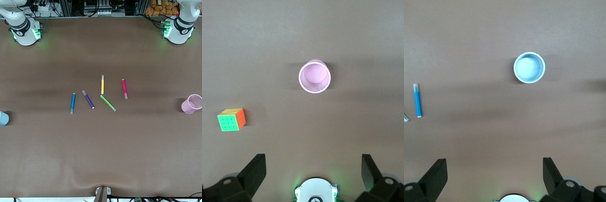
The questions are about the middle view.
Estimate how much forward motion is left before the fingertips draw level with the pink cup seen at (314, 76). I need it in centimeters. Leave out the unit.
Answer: 39.9
